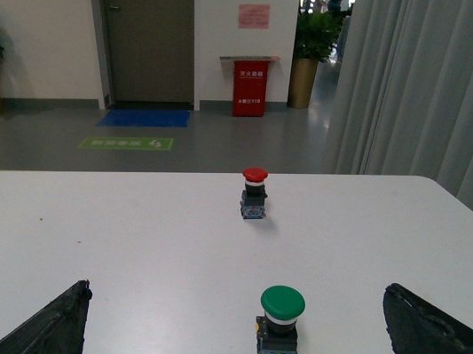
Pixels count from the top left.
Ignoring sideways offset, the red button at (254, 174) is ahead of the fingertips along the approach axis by 414 mm.
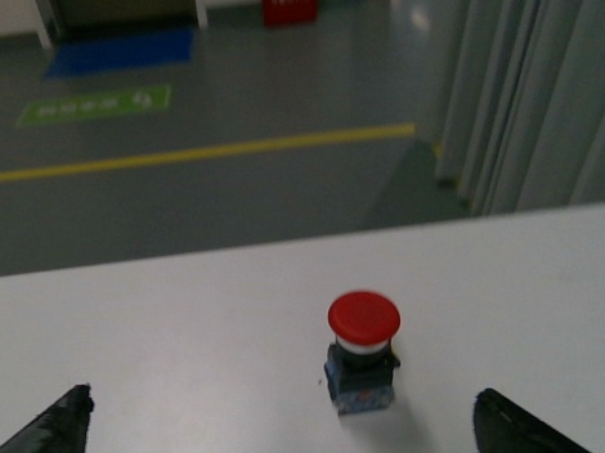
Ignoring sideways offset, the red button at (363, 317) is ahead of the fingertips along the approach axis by 162 mm.
